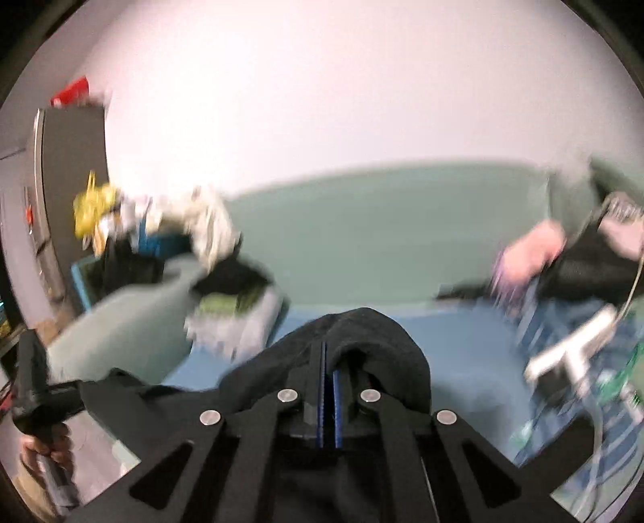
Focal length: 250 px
How far off is pixel <508, 380> from whoever took this picture? Say it as you would aloud.
Answer:
Thirty-one centimetres
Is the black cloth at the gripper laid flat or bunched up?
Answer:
The black cloth is bunched up.
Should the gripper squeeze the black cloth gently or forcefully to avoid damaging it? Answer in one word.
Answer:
Gently
What's the z-distance of the green sofa seen at <382, 225> from the camera? Say it as you would aloud.
Answer:
Sixty-seven centimetres
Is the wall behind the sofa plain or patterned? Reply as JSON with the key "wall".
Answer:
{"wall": "plain"}
Say the depth of pixel <362, 74>. Say it as you would aloud.
Answer:
Fifty-seven centimetres
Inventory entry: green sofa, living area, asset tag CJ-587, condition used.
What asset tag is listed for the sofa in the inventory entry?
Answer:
Asset tag CJ-587
